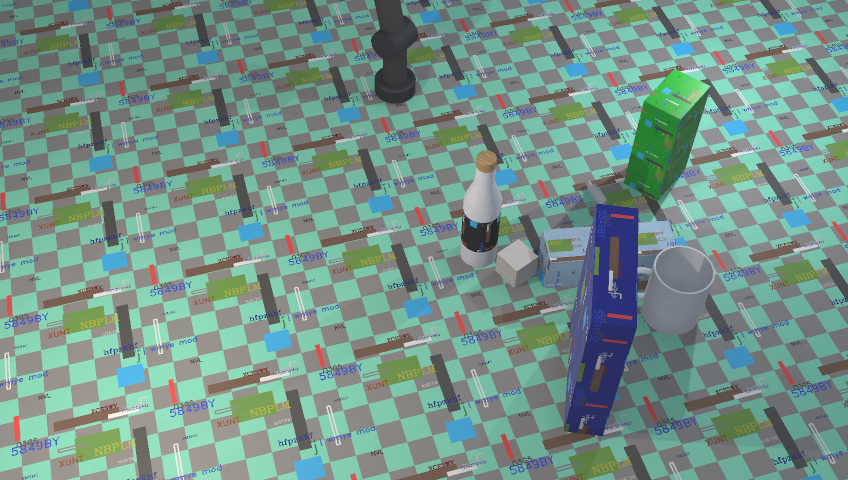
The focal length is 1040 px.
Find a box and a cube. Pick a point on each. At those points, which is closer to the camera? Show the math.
Box: pixel (602, 319), depth ≈ 130.0 cm
Cube: pixel (516, 263), depth ≈ 165.4 cm
Compare the depths: 130.0 < 165.4
Closer to the camera: box
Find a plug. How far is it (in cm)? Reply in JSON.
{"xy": [595, 193], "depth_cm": 178.9}
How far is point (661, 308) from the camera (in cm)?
159.1
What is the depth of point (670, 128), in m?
1.670
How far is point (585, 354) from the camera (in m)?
1.356
